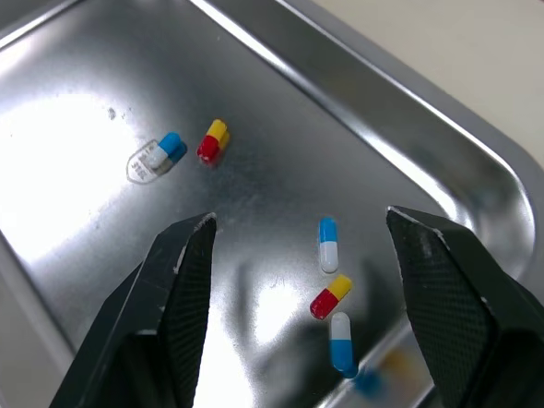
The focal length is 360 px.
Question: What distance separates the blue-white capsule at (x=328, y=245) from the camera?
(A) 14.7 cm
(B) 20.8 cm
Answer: A

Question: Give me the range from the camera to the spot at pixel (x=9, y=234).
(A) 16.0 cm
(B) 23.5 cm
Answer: A

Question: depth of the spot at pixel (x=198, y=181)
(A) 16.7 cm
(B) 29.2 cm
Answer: A

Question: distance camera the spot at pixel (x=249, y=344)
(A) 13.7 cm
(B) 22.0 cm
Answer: A

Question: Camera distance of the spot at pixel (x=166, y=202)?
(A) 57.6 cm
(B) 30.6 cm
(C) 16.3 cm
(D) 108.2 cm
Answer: C

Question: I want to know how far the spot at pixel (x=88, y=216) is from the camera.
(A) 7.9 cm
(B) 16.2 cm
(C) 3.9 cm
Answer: B

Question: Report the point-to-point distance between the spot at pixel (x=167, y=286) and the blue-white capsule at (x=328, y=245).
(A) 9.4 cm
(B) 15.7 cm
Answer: A

